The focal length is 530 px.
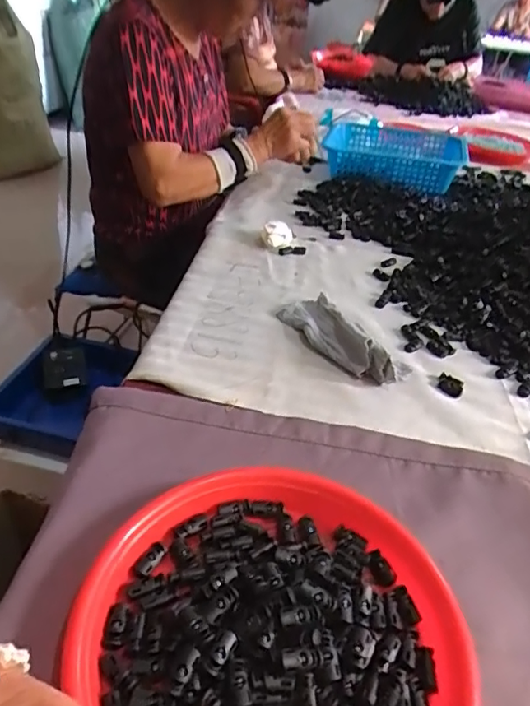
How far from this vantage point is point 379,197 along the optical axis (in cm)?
103.2

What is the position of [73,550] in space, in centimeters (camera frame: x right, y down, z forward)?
(-14.4, 14.9, 40.0)

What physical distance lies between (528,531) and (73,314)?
92.8 centimetres

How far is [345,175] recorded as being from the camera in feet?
3.673

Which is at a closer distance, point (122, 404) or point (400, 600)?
point (400, 600)

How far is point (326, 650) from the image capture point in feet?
1.124

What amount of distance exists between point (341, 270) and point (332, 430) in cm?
36.5

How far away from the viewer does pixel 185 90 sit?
3.113ft

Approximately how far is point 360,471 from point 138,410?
224 mm

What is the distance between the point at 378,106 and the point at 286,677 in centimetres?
183.9

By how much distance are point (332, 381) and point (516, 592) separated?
0.271 m

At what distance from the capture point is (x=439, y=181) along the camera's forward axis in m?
1.094

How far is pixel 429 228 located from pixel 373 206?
137 millimetres

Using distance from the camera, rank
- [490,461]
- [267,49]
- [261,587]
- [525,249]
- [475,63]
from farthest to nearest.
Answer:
[475,63] > [267,49] > [525,249] > [490,461] > [261,587]

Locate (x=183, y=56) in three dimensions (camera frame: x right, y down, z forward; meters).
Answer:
(-0.142, -0.520, 0.929)

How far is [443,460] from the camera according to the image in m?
0.509

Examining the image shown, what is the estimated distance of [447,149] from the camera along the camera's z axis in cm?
124.9

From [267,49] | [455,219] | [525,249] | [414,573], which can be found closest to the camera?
[414,573]

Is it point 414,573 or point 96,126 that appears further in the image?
point 96,126

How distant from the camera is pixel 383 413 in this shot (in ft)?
1.881

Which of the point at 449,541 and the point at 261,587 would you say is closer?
the point at 261,587

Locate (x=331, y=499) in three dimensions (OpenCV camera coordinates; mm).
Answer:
(55, 122, 444)

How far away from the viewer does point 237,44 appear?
162.4cm
